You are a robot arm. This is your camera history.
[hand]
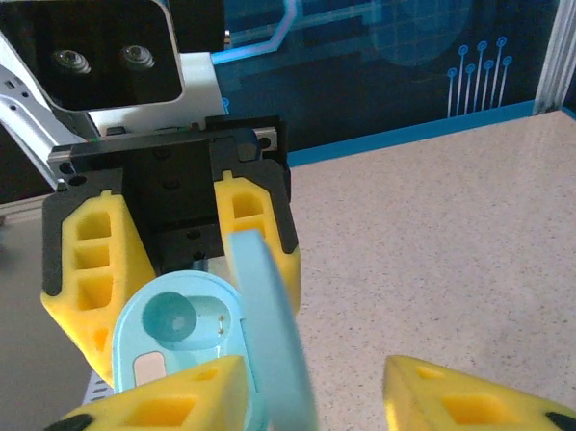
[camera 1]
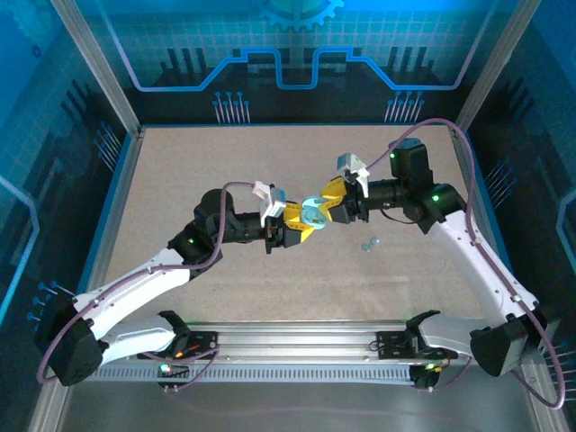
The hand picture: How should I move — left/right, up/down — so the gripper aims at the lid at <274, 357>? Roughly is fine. 9 mm left, then 14 mm up
